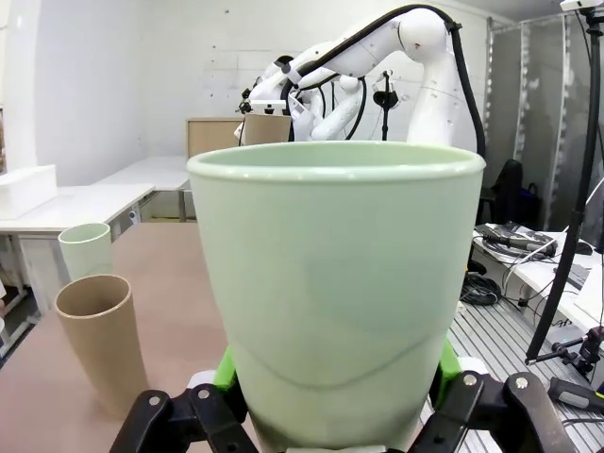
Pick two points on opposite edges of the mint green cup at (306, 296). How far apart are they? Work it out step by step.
Real size ≈ 6.1 cm
Edges: (216, 299), (459, 291)
Apparent size = √((459 - 216)² + (299 - 291)²) = 243 px
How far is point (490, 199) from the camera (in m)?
2.43
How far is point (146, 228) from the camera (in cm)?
92.5
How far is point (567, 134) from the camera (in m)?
2.27
